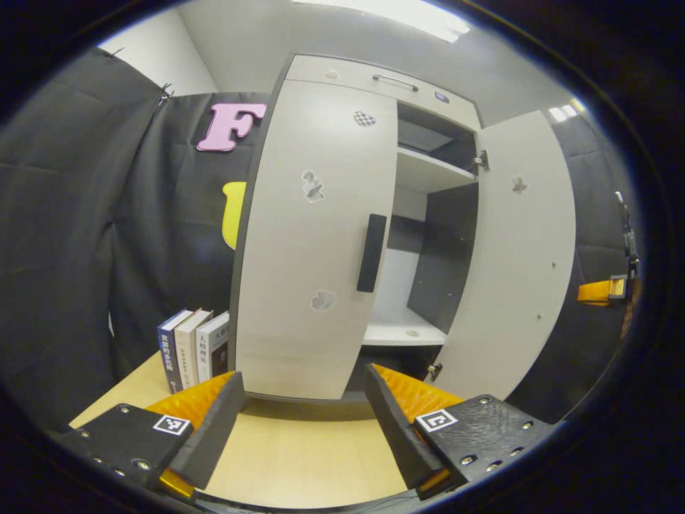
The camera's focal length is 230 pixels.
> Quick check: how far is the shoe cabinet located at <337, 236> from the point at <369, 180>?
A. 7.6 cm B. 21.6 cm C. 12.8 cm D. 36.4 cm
C. 12.8 cm
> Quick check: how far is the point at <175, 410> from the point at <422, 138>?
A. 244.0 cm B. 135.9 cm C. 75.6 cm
C. 75.6 cm
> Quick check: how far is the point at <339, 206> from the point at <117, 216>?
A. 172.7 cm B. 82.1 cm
B. 82.1 cm
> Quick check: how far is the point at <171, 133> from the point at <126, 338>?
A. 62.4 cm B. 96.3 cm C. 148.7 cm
B. 96.3 cm
